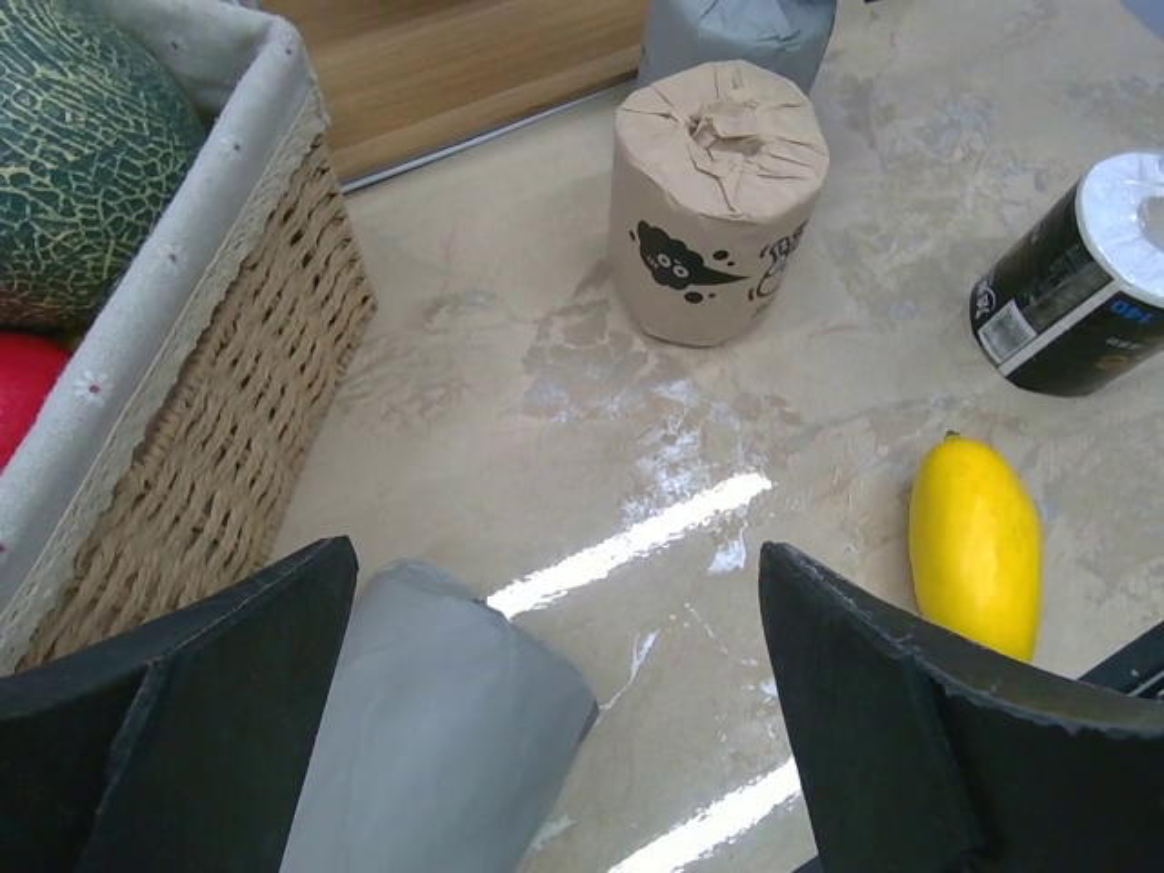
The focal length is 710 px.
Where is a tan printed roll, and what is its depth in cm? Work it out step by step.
Position in the image: (721, 153)
Edges: (710, 344), (727, 62)
Size in pixels = √((727 − 710)² + (344 − 62)²) = 283 px
True size ≈ 14.7 cm
Distance from the camera = focal length × true size ÷ size in pixels = 710 × 14.7 ÷ 283 = 36.9 cm
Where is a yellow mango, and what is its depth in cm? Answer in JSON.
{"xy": [975, 544], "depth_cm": 33.7}
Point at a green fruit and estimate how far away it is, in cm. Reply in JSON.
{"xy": [102, 135], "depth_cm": 22.6}
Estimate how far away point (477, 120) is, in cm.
46.8
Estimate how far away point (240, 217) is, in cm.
25.0
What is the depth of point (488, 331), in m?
0.420
